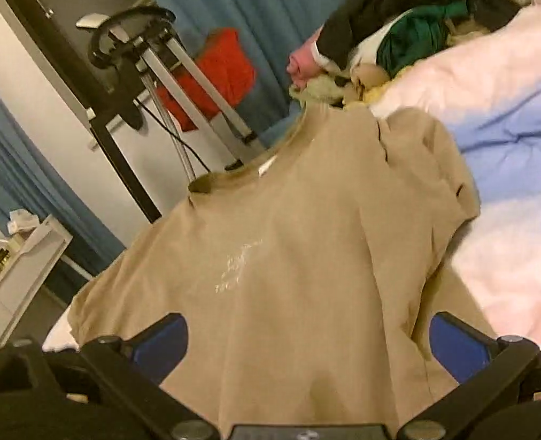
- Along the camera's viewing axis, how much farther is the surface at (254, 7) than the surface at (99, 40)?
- 19.4 inches.
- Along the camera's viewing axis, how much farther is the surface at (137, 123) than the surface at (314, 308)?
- 53.8 inches.
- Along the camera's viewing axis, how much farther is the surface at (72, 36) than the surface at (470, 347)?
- 59.0 inches.
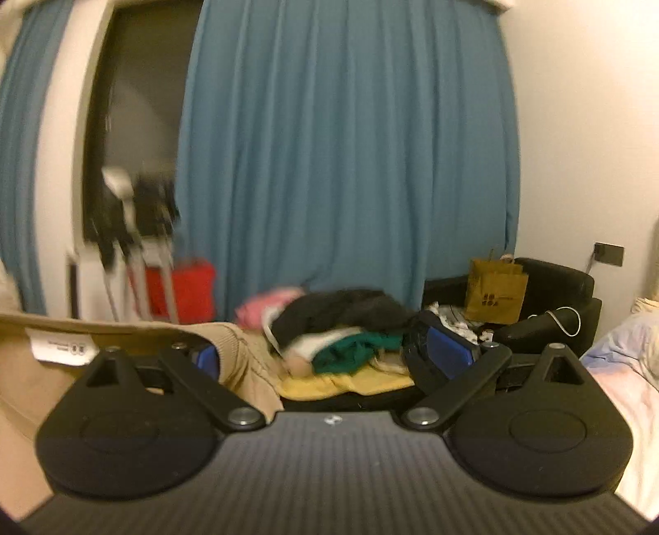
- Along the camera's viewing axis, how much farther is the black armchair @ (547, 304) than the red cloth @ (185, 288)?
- 11.3 inches.
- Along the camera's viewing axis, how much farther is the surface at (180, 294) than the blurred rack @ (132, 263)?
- 8.4 inches.
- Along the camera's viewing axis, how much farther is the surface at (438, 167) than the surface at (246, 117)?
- 8.9 inches.
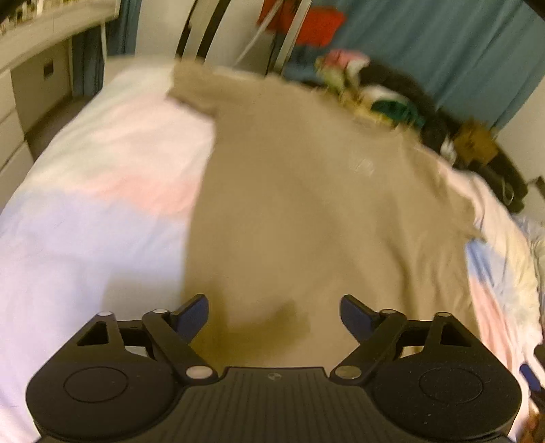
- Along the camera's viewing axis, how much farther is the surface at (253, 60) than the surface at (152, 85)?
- 36.4 inches.
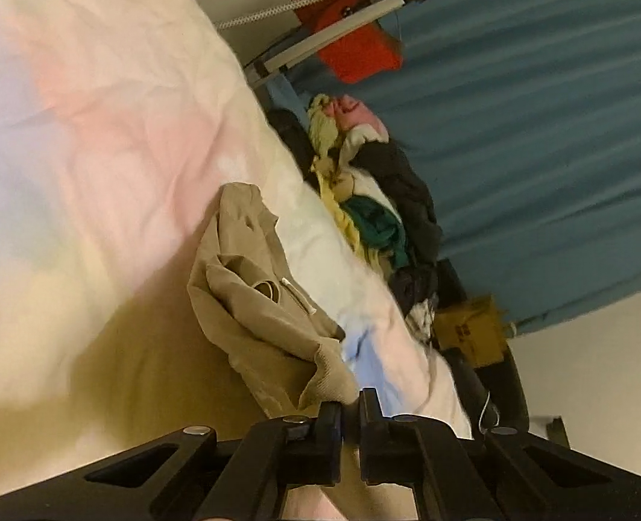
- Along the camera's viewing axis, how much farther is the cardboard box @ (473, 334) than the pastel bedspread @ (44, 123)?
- 64.6 inches.
